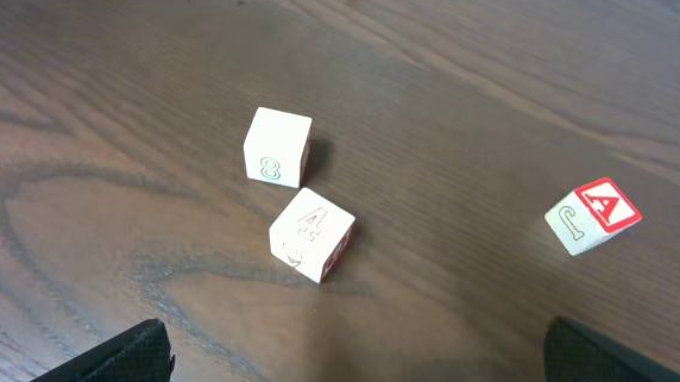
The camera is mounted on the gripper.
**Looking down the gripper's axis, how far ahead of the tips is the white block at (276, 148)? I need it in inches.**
about 4.7 in

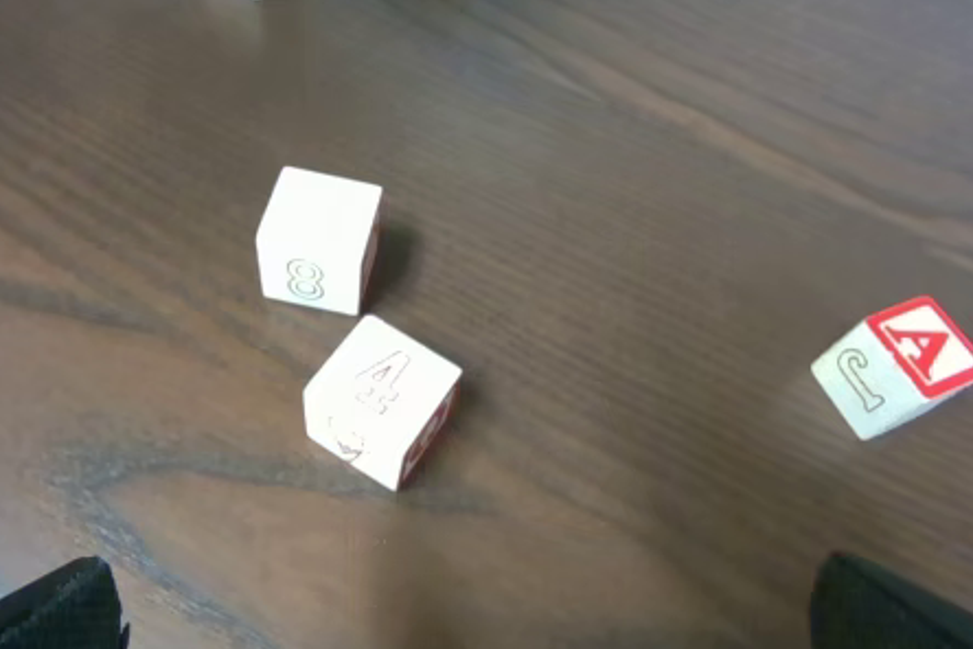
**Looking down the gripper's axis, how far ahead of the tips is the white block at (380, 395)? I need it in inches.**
about 3.3 in

